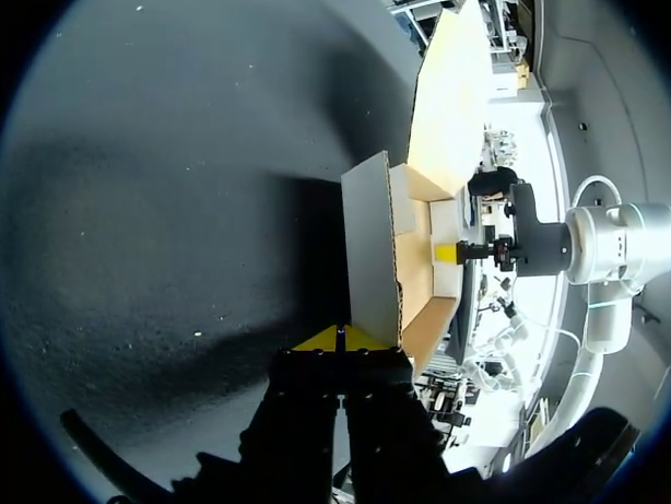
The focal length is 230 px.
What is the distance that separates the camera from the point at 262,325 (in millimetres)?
94

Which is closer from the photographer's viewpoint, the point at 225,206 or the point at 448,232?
the point at 225,206

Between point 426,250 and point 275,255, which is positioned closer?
point 275,255

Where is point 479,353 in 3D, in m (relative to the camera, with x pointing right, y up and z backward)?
(1.230, -0.896, -1.575)

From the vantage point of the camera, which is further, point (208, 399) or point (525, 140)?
point (525, 140)

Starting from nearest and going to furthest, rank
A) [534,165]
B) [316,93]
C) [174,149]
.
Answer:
[174,149] → [316,93] → [534,165]

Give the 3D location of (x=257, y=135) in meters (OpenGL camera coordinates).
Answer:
(-0.035, 0.051, -0.088)

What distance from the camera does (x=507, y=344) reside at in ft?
3.380

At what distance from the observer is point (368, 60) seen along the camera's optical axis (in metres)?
0.171

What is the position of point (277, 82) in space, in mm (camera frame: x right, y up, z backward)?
(-31, 86, -92)

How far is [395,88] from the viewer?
217 mm

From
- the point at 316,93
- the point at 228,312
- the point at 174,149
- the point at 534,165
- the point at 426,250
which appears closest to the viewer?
the point at 174,149

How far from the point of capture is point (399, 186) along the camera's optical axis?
0.118m

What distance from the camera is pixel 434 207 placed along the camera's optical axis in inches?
10.96

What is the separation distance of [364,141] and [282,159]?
0.086 meters

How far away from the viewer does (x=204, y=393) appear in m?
0.068

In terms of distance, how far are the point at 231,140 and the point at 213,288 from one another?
0.058m

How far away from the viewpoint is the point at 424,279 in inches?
10.23

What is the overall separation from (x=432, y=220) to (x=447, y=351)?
1277 mm

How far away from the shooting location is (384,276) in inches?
3.77

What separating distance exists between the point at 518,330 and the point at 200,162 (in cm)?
157.8

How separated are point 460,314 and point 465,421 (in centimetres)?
516.1
